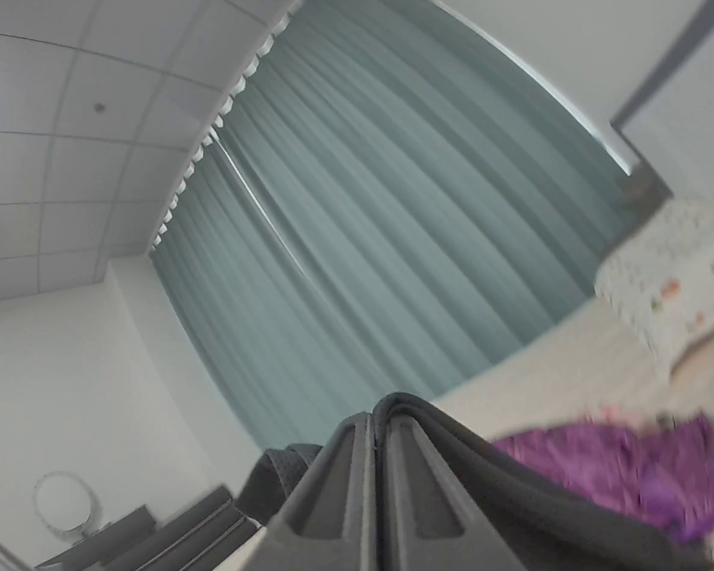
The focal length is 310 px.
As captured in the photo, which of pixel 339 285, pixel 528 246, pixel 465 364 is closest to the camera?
pixel 528 246

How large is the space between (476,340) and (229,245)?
6.156 ft

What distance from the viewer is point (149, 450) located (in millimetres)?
2291

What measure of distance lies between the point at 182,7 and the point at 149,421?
319.4cm

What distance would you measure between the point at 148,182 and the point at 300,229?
1.557m

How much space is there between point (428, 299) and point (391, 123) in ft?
3.179

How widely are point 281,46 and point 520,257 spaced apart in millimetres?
2071

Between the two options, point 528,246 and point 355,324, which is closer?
point 528,246

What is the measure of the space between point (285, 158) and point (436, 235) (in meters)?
1.112

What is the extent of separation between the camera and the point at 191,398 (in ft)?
8.361

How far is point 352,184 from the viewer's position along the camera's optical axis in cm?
171.8

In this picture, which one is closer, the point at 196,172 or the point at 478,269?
the point at 478,269

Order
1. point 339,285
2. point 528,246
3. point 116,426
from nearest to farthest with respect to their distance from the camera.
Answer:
point 528,246 → point 339,285 → point 116,426

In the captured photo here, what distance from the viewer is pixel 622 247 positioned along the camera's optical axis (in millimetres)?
837

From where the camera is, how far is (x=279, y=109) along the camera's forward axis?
1.874 m

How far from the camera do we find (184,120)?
6.664 feet

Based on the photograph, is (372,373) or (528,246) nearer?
(528,246)

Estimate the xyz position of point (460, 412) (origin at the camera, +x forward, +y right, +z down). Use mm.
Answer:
(1040, 362, 454)

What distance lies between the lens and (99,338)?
2527 millimetres

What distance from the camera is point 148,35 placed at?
1295 mm

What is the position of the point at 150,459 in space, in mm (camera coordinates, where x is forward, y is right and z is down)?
(2250, -1788, 1535)

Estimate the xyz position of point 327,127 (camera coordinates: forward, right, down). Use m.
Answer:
(1.725, -0.183, -0.940)

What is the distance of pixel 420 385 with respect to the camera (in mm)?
1753
